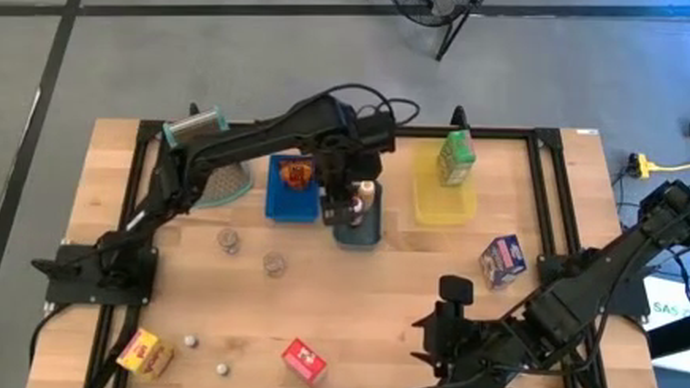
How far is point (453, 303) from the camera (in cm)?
75.9
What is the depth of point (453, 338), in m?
0.691
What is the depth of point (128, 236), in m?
0.859
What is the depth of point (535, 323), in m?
0.627
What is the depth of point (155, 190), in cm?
76.9
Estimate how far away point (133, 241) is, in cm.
87.1
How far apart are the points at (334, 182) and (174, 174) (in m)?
0.259
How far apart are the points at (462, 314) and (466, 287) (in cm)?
4.1
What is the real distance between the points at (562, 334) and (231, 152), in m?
0.489
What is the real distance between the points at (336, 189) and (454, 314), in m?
0.285
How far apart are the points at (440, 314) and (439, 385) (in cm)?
10.3
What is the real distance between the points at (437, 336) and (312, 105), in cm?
36.4
